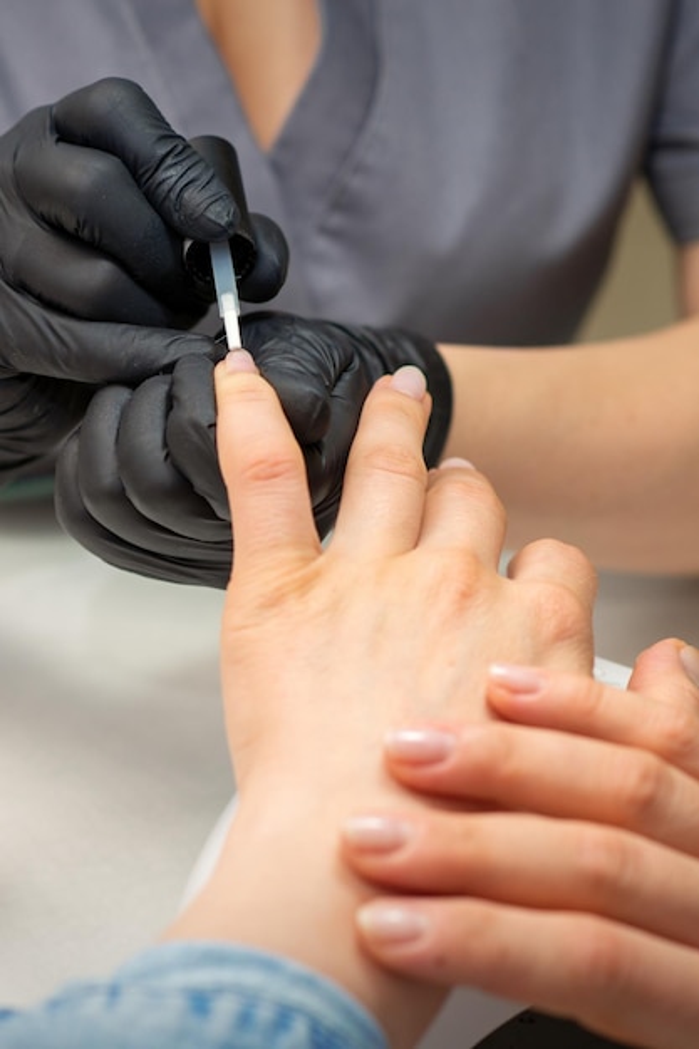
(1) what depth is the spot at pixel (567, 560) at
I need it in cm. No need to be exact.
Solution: About 39 cm
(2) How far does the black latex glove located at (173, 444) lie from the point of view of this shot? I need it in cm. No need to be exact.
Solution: About 38 cm
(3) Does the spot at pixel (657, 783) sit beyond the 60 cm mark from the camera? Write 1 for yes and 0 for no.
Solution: 0
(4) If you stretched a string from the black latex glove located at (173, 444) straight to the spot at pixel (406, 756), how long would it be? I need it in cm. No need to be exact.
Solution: About 10 cm
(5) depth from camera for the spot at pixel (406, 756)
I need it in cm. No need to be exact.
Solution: About 33 cm
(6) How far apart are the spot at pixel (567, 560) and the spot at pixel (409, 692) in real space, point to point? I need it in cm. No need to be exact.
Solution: About 6 cm
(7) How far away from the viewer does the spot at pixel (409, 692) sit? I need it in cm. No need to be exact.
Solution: About 35 cm
